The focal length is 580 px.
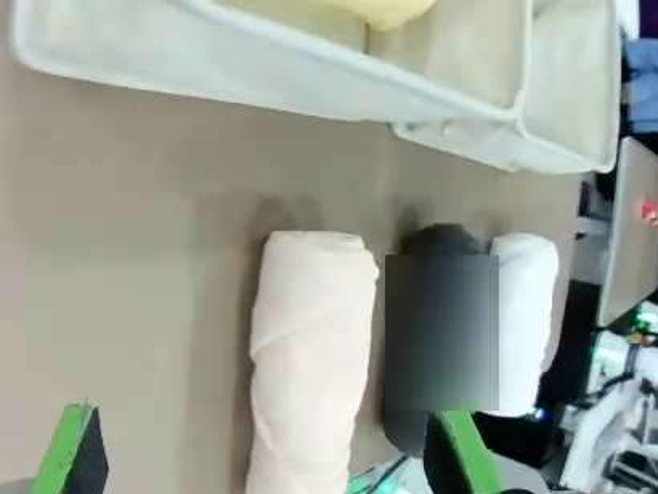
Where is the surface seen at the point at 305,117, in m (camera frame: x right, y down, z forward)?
(-0.015, -0.092, 0.407)

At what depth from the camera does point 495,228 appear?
2.192ft

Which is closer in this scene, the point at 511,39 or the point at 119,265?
the point at 119,265

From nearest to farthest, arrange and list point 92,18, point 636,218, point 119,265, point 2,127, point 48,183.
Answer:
point 92,18 < point 2,127 < point 48,183 < point 119,265 < point 636,218

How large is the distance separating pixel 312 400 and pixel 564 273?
0.676 m

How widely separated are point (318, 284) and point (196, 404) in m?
0.116

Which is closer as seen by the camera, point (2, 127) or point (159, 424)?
point (2, 127)

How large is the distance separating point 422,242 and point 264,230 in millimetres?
167

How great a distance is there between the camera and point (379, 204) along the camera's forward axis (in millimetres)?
487

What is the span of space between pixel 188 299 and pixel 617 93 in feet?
1.763

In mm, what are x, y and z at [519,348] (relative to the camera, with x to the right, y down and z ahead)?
(215, 112, 625)

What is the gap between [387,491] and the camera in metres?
0.856

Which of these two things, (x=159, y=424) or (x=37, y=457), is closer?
(x=37, y=457)

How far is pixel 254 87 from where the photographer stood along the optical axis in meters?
0.291

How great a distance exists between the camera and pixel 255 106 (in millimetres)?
370

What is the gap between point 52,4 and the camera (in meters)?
0.229

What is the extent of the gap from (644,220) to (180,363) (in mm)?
2026

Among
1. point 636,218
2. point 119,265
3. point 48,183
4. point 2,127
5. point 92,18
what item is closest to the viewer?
point 92,18

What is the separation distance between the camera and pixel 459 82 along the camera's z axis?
15.45 inches

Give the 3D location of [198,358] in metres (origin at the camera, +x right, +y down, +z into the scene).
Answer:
(-0.084, 0.073, 0.366)

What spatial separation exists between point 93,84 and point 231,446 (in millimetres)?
266

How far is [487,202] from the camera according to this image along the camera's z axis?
640 mm

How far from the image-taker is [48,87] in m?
0.264
